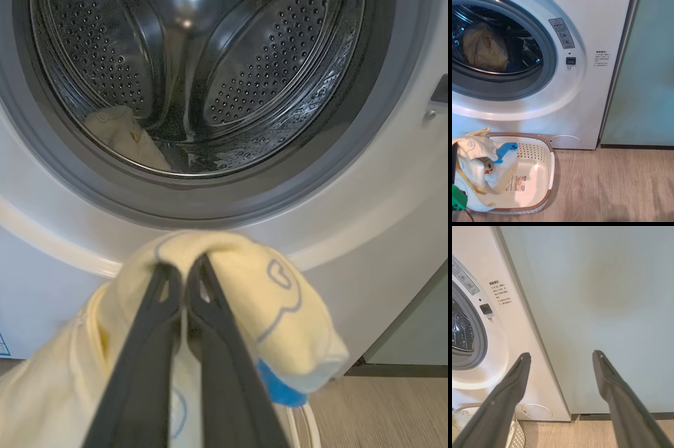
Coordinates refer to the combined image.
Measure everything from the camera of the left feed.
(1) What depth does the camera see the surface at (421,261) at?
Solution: 16.0 inches
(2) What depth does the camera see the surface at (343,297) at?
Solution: 17.3 inches
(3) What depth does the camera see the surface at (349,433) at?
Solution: 21.8 inches
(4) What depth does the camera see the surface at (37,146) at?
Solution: 11.5 inches
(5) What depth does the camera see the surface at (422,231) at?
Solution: 14.7 inches
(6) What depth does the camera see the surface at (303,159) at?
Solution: 13.7 inches
